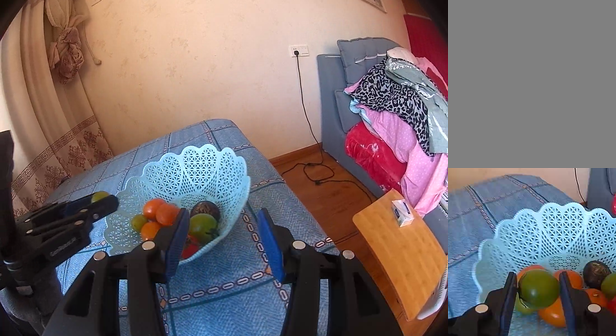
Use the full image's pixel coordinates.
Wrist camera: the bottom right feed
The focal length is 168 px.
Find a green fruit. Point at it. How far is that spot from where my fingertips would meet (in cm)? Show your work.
Where the fingertips would meet: pixel (537, 277), depth ~ 13.1 cm
Green fruit: pixel (538, 287), depth ~ 10.3 cm
Ahead = object depth - fingertip depth = 10.3 - 13.1 = -2.8 cm
Right of the fingertips ~ 0.1 cm
Down from the fingertips ~ -0.1 cm
Total distance = sqrt(ahead**2 + right**2 + down**2) = sqrt((-2.8)**2 + 0.1**2 + (-0.1)**2) = 2.8 cm
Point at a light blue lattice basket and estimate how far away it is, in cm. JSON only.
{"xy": [567, 228], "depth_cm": 26.3}
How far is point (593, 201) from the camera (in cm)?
155.2
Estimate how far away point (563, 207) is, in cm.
25.9
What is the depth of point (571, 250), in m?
0.257
